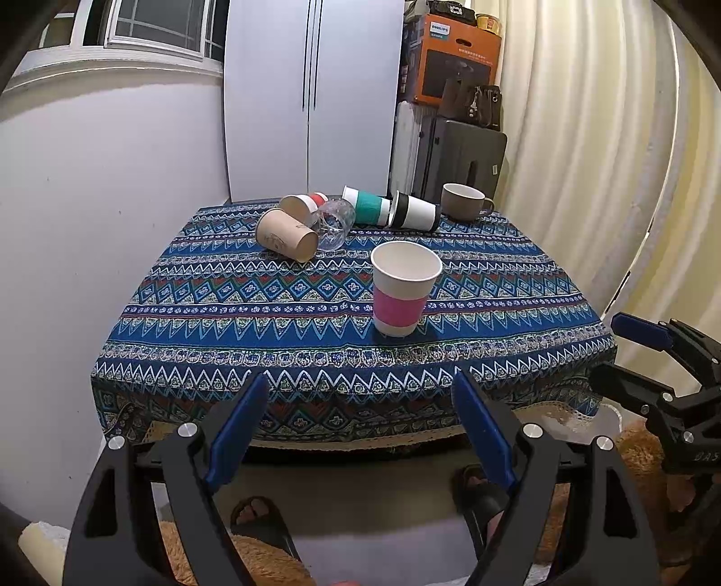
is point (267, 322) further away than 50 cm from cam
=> No
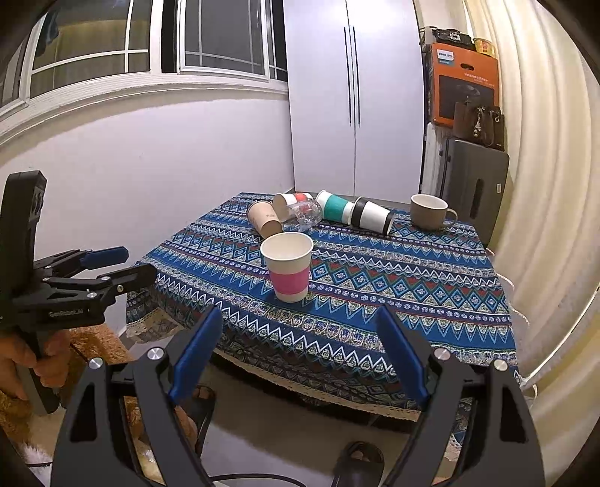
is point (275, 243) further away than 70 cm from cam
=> No
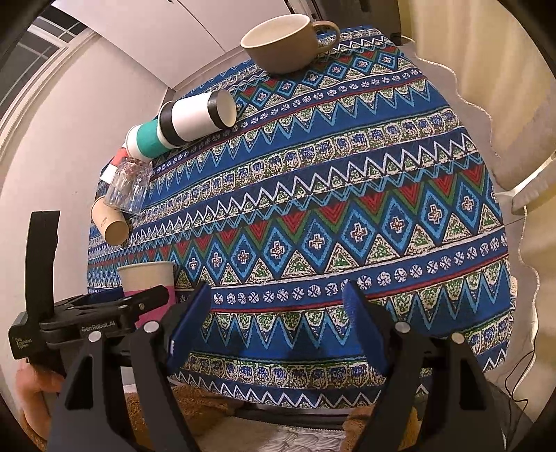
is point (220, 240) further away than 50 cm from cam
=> No
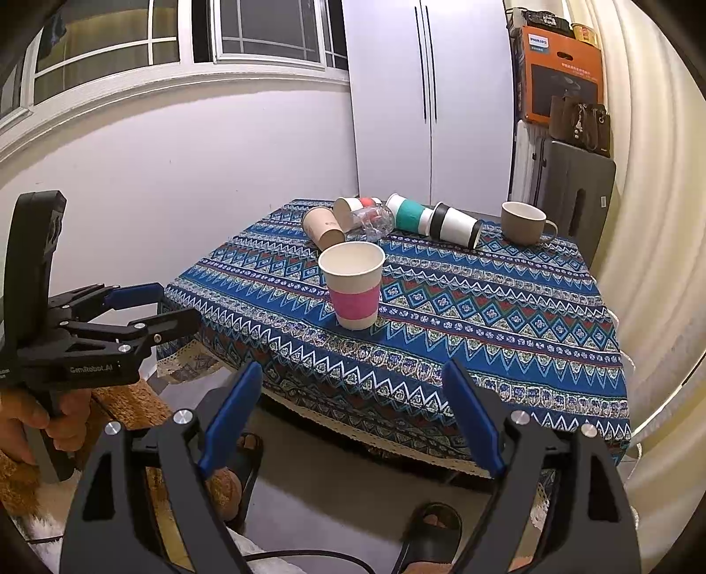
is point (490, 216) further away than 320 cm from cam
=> No
